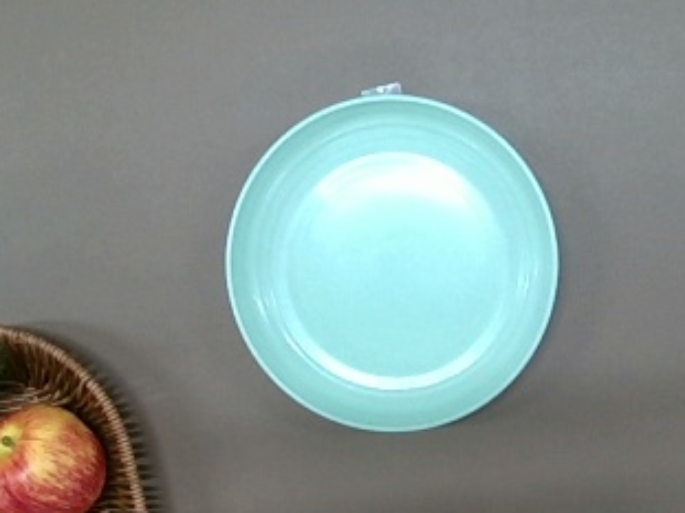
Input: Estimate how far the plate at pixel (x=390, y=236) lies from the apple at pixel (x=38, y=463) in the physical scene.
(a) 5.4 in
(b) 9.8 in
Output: b
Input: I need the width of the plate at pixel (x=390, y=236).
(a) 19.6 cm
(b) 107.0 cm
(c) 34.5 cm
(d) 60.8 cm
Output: a
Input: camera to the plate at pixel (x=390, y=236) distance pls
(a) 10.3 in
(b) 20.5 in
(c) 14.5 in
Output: b
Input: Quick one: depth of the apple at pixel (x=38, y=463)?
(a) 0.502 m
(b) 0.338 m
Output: a
